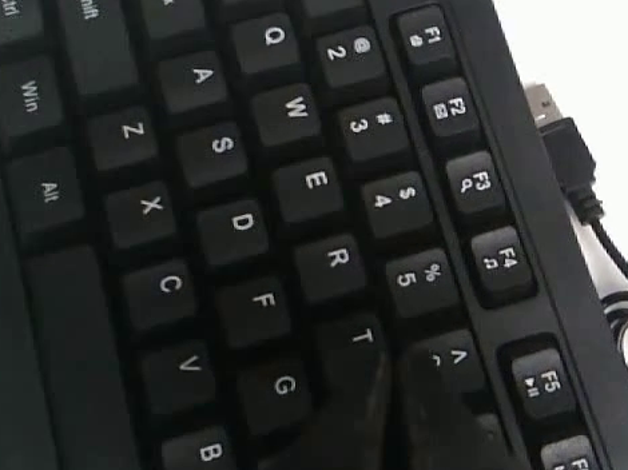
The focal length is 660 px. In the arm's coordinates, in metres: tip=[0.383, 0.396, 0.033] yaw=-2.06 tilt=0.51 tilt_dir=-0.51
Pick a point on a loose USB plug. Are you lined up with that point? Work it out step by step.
Loose USB plug: pixel (560, 130)
Where the gripper would land: (387, 418)
Offset right in the picture ≈ 0.044 m
Offset up in the picture ≈ 0.072 m
Picture right, in the arm's axes = (cos(yaw), sin(yaw)) = (cos(-2.06), sin(-2.06)) = (-0.470, -0.883)
Picture up, in the arm's axes = (-sin(yaw), cos(yaw)) = (0.883, -0.470)
Move = offset right × picture right + offset up × picture up = 0.044 × (-0.470, -0.883) + 0.072 × (0.883, -0.470) = (0.043, -0.073) m
Target = tip + move = (0.383, 0.396) + (0.043, -0.073) = (0.426, 0.323) m
Distance to move = √(0.043² + (-0.073)²) = 0.085 m
Lined up (within 0.02 m)? 0.085 ≥ 0.02, so no
